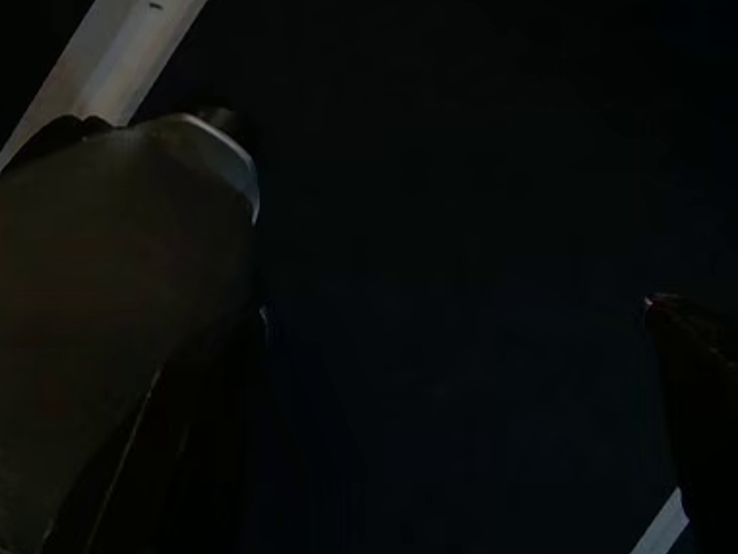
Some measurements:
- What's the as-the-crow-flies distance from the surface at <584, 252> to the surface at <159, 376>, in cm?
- approx. 64.8 centimetres
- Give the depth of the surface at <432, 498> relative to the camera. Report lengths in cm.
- approx. 74.1 centimetres
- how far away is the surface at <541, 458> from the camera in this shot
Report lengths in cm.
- approx. 74.9 centimetres
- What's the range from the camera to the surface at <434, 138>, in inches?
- approx. 25.4 inches
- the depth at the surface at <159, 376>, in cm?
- approx. 8.8 centimetres
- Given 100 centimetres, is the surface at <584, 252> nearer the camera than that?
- yes
